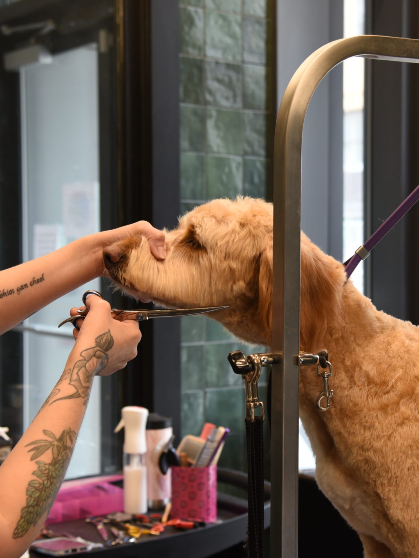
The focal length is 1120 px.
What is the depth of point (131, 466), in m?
2.470
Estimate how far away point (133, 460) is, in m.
2.470
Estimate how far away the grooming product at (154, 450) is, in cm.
254.5
